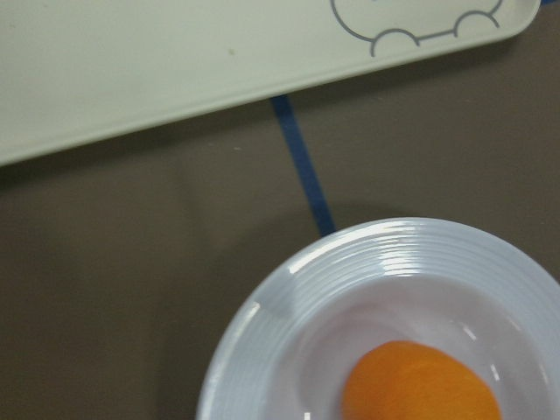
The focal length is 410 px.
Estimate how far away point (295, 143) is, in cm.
22.3
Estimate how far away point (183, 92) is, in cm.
21.1
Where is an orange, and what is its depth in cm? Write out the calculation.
Position in the image: (405, 380)
Endpoints: (347, 380), (481, 380)
Size in pixels = 481 − 347 = 134 px
Physical size ≈ 6.3 cm
Distance from the camera = focal length × physical size ÷ size in pixels = 410 × 6.3 ÷ 134 = 19.3 cm
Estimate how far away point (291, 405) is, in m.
0.198
